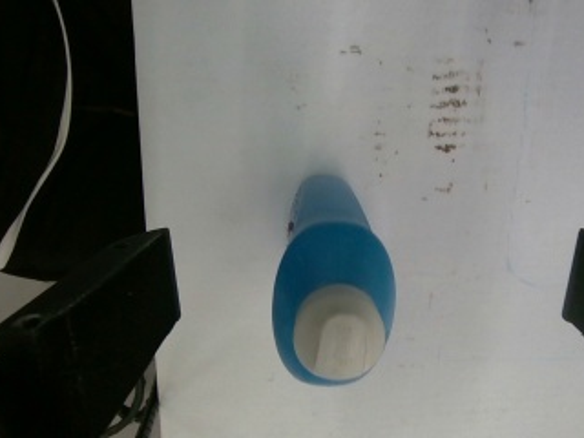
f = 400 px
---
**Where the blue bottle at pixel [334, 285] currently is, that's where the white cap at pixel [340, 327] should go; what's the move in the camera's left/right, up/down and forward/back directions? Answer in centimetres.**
0.2 to the left, 1.1 up, 1.6 forward

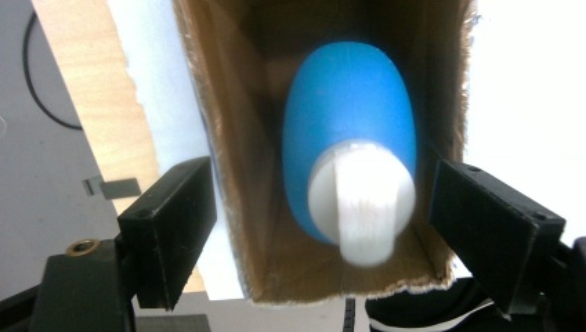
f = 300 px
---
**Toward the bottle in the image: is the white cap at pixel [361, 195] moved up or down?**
up

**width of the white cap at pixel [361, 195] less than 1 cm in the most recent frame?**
No

